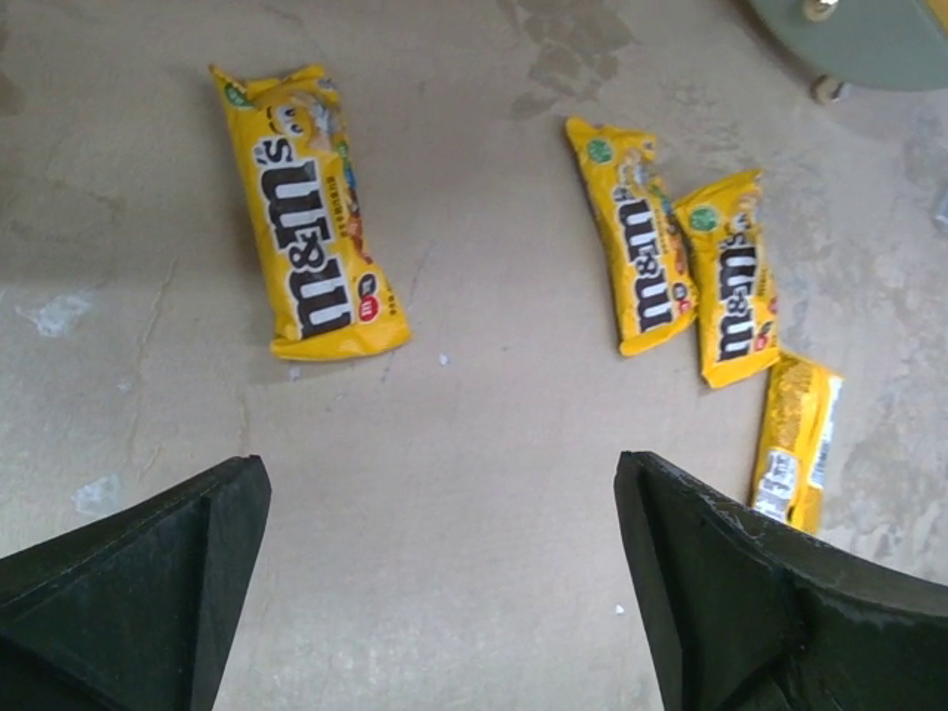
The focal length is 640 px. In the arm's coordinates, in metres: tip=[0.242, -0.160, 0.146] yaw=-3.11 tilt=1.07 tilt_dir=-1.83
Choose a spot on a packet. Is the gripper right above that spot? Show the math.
Packet: pixel (334, 299)
Spot straight below the gripper: (301, 468)
Offset right in the picture ~ 0.004 m
Offset up in the picture ~ 0.068 m
Picture right, in the arm's axes = (cos(yaw), sin(yaw)) = (cos(-3.11), sin(-3.11)) = (-1.000, -0.032)
Picture up, in the arm's axes = (-sin(yaw), cos(yaw)) = (0.032, -1.000)
Move = offset right * picture right + offset up * picture up = 0.004 * (-1.000, -0.032) + 0.068 * (0.032, -1.000) = (-0.002, -0.068) m
Target = tip + move = (0.242, -0.160) + (-0.002, -0.068) = (0.240, -0.228) m
Length of the move = sqrt((-0.002)**2 + (-0.068)**2) = 0.068 m
Lined up (within 0.02 m)? 0.068 >= 0.02, so no
